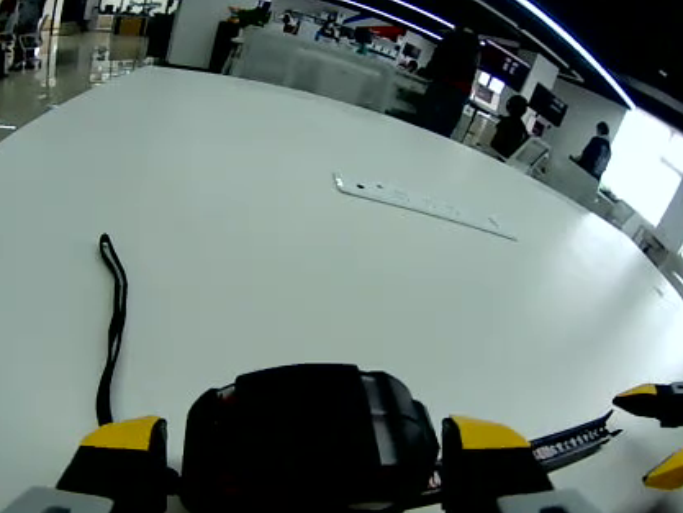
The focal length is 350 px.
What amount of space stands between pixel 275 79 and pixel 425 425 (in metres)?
0.998

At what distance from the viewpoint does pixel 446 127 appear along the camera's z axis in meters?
2.762

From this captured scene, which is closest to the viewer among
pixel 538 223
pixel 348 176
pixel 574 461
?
pixel 574 461

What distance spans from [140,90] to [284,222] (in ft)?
1.592

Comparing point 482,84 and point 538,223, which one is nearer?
point 538,223

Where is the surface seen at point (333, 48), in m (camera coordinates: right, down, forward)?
(-0.015, -0.626, 0.907)

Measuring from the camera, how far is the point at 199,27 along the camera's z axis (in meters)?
3.794

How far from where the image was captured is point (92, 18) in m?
3.376

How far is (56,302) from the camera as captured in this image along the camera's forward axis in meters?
0.154

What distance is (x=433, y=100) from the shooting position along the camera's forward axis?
8.805ft

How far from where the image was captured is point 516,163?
2.897 metres

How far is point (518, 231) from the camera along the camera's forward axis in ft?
1.759

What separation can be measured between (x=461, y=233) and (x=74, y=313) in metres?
0.417

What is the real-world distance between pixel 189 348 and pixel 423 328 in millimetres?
166

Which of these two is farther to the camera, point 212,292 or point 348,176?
point 348,176

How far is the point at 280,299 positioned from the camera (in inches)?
8.94

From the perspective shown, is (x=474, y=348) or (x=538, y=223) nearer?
(x=474, y=348)

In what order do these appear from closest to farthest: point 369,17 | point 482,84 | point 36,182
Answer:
point 36,182
point 482,84
point 369,17

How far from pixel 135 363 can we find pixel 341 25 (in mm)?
6559

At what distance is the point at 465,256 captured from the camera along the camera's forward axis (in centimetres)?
37.8

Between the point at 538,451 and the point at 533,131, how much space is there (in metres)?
4.578

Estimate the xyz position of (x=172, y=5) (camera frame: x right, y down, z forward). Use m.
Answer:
(-2.377, -3.723, 3.628)

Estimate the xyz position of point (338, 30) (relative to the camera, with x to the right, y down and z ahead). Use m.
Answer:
(0.009, -3.870, 5.014)
